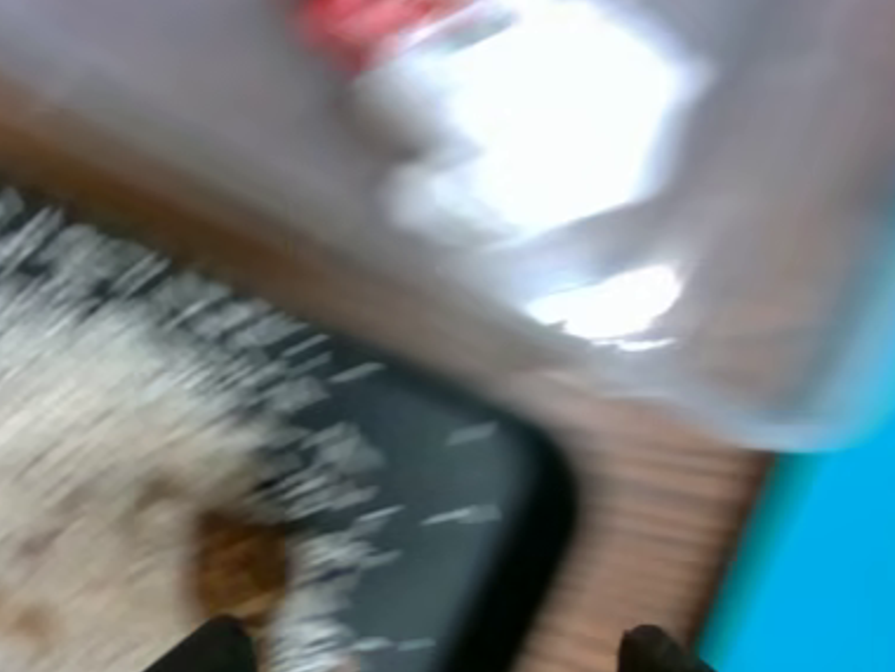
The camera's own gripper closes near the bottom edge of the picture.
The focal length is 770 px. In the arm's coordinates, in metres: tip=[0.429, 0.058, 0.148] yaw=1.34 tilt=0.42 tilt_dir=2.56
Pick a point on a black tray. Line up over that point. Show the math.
Black tray: at (443, 607)
Going straight down, the gripper lands at: (366, 465)
Offset right in the picture: about 0.025 m
Offset up in the picture: about -0.045 m
Picture right, in the arm's axes = (cos(yaw), sin(yaw)) = (cos(1.34), sin(1.34)) = (0.229, 0.973)
Picture up, in the arm's axes = (-sin(yaw), cos(yaw)) = (-0.973, 0.229)
Move = offset right * picture right + offset up * picture up = 0.025 * (0.229, 0.973) + (-0.045) * (-0.973, 0.229) = (0.050, 0.014) m
Target = tip + move = (0.429, 0.058) + (0.050, 0.014) = (0.479, 0.072) m
Distance to move = sqrt(0.050^2 + 0.014^2) = 0.052 m
Lined up before moving (within 0.02 m)? 0.052 >= 0.02, so no
